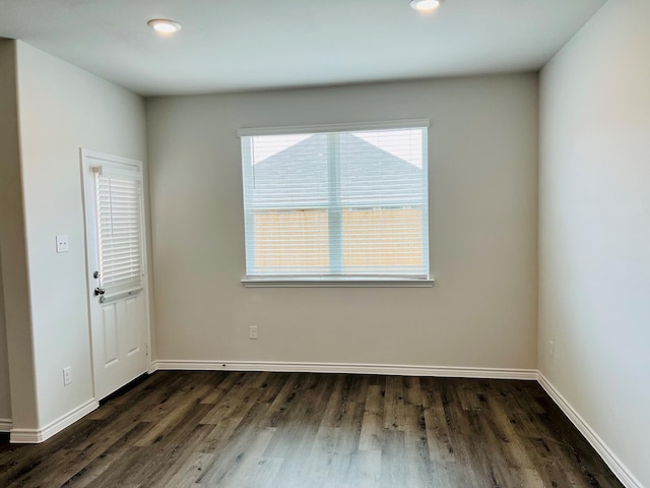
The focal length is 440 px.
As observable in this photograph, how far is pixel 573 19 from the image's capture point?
2600 mm

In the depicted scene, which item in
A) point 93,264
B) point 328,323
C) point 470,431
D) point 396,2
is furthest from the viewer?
point 328,323

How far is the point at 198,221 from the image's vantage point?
4.14m

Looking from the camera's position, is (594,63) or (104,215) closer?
(594,63)

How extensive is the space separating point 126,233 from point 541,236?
3.49 meters

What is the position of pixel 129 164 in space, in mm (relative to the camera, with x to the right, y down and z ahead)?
(-1719, -701, 3867)

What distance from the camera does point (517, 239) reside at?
3688 millimetres

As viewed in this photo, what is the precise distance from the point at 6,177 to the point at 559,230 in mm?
3754

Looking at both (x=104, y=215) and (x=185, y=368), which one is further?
(x=185, y=368)

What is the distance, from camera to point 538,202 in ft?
11.9

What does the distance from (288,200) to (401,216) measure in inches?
40.4

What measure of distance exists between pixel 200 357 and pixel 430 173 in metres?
2.74

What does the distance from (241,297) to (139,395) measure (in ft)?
3.83

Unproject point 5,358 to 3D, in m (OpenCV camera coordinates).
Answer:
(-2.11, 0.75, 2.90)

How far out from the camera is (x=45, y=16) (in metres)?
2.43

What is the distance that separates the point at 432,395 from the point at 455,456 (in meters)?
0.90

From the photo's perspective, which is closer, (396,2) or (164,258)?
(396,2)

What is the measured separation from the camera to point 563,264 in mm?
3131

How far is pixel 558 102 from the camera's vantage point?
125 inches

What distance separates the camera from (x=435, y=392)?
3.52m

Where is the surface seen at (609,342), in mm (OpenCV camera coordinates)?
(1573, 541, 2430)

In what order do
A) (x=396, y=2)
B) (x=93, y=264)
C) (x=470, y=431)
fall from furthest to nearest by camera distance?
1. (x=93, y=264)
2. (x=470, y=431)
3. (x=396, y=2)

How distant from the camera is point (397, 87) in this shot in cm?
379
